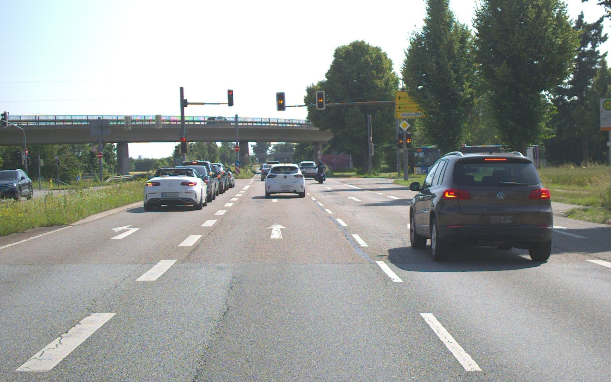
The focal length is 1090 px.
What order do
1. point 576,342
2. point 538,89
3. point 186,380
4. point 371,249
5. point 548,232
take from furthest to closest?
1. point 538,89
2. point 371,249
3. point 548,232
4. point 576,342
5. point 186,380

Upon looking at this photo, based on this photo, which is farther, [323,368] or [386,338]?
[386,338]

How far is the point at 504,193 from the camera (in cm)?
1527

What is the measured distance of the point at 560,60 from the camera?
148 feet

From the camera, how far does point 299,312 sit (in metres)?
11.1

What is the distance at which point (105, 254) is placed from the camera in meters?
18.3

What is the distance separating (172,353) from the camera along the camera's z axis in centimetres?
873

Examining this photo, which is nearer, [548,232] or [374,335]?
[374,335]

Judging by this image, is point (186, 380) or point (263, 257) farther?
point (263, 257)

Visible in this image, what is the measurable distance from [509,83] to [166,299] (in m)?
36.6

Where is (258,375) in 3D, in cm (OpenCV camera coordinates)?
(-33, 135, 787)

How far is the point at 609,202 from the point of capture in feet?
112

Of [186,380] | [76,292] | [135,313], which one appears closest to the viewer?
[186,380]

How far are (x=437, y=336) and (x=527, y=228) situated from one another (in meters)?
5.82

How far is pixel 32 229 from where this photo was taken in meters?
24.1

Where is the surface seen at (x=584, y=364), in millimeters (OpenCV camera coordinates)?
(2168, 1357, 8411)

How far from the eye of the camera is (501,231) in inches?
601

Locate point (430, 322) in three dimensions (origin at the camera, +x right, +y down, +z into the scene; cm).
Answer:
(122, 130, 1048)

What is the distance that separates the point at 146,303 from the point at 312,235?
1107cm

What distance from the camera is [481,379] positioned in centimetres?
780

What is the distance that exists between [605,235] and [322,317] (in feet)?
46.4

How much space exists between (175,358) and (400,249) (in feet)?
37.3

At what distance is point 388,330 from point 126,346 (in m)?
2.45
